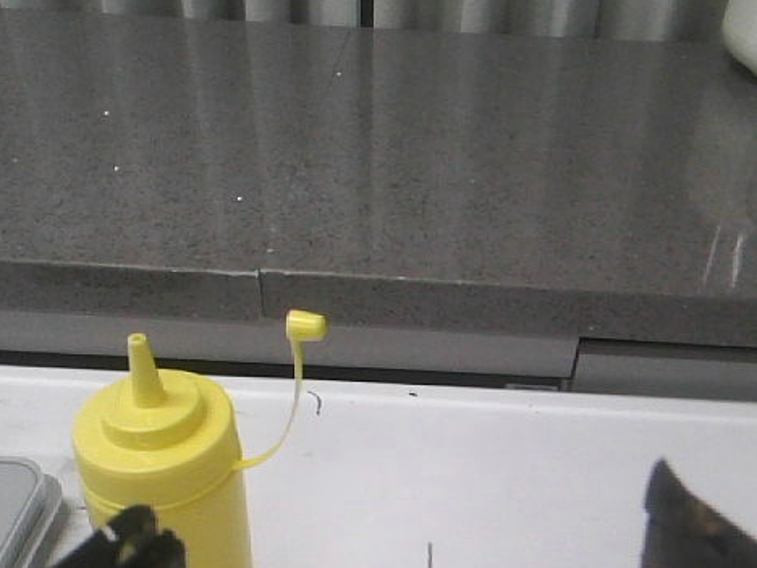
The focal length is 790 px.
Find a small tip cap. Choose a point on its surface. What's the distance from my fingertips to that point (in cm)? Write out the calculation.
Where the fingertips would meet: at (412, 557), depth ≈ 11.7 cm
Small tip cap: at (304, 326), depth ≈ 26.4 cm
Forward = object depth - fingertip depth = 26.4 - 11.7 = 14.7 cm
Right of the fingertips ≈ -3.2 cm
Down from the fingertips ≈ -3.6 cm
Distance = √(forward² + right² + down²) = √(14.7² + (-3.2)² + (-3.6)²) = 15.5 cm
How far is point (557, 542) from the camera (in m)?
0.469
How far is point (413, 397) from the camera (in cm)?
57.3
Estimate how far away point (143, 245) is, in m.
0.553
